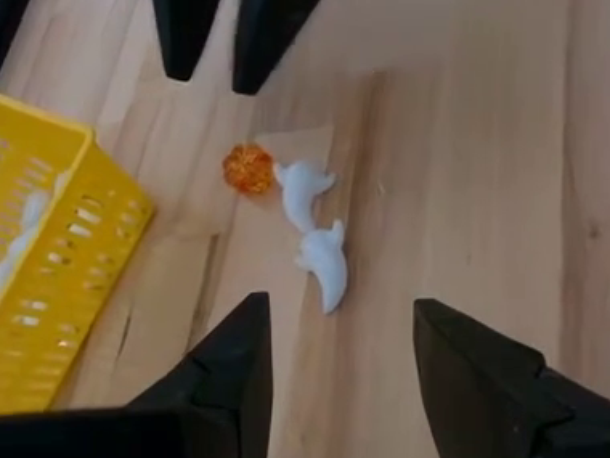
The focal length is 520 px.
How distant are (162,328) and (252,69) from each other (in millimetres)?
120

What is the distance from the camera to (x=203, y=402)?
6.2 centimetres

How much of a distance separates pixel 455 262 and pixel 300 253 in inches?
2.28

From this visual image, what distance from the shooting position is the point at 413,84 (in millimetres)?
217

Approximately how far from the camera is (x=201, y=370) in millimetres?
71

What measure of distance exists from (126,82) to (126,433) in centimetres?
31.2

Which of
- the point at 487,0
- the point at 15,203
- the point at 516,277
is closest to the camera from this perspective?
the point at 516,277

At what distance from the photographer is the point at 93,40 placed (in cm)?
35.0

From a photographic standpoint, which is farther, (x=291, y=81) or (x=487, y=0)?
(x=291, y=81)

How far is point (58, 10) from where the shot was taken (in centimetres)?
38.8

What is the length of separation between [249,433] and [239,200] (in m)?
0.17

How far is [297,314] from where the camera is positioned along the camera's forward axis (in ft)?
0.67

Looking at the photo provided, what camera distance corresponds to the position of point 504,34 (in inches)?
8.07

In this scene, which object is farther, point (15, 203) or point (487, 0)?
point (15, 203)

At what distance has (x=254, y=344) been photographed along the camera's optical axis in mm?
80

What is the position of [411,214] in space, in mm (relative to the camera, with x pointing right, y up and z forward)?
(40, 5, 196)

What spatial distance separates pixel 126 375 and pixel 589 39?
0.23 m

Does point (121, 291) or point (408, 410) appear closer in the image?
point (408, 410)

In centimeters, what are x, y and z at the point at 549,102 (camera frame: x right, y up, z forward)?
(8.9, 4.6, 18.6)

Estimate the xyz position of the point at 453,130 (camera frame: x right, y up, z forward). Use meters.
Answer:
(0.058, 0.038, 0.200)

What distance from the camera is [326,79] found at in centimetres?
24.0

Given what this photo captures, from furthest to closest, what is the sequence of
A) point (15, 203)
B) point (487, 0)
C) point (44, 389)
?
point (15, 203), point (44, 389), point (487, 0)

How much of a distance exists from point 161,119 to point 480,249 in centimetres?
18.8
